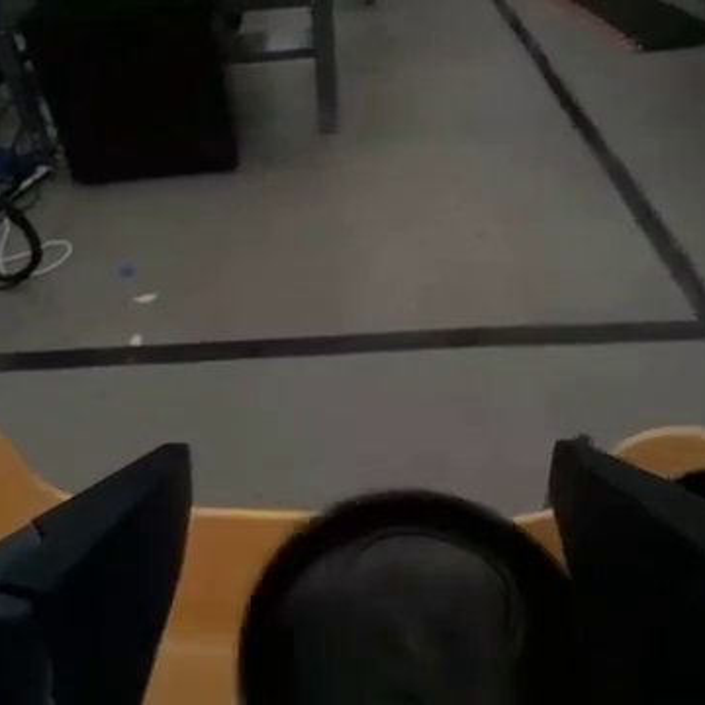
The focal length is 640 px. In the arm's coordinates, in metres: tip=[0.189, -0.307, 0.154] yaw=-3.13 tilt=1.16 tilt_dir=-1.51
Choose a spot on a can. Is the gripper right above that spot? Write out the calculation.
Can: pixel (382, 608)
Going straight down, the gripper lands at: (363, 491)
Error right in the image: about 0.001 m
Error up in the image: about -0.020 m
Image right, in the arm's axes = (cos(yaw), sin(yaw)) = (cos(-3.13), sin(-3.13)) = (-1.000, -0.012)
Image up, in the arm's axes = (-sin(yaw), cos(yaw)) = (0.012, -1.000)
Move = error right * image right + error up * image up = 0.001 * (-1.000, -0.012) + (-0.020) * (0.012, -1.000) = (-0.001, 0.020) m
Goal = tip + move = (0.189, -0.307) + (-0.001, 0.020) = (0.188, -0.287) m
Distance to move = sqrt((-0.001)^2 + 0.020^2) = 0.02002 m
Lined up (within 0.02 m)? 0.02002 >= 0.02, so no
